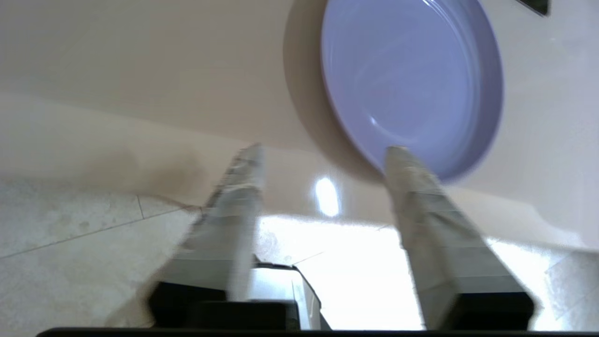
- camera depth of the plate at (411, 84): 27 centimeters.
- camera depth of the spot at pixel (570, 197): 39 centimeters.
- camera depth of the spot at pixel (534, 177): 36 centimeters.
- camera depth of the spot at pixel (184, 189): 19 centimeters.
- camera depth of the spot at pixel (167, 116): 19 centimeters.
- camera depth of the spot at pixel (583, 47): 42 centimeters.
